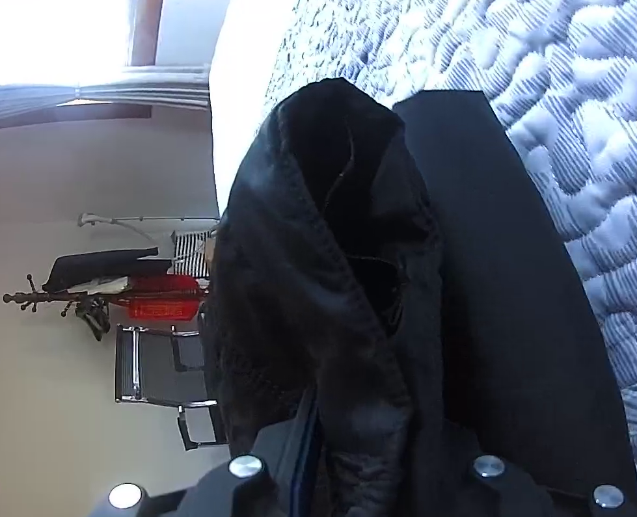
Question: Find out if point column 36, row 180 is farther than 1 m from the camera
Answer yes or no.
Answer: Yes.

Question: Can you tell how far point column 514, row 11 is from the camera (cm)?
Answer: ~12.0 cm.

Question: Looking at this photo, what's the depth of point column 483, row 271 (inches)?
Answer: ~4.0 in.

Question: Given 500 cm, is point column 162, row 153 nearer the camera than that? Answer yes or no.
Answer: Yes.

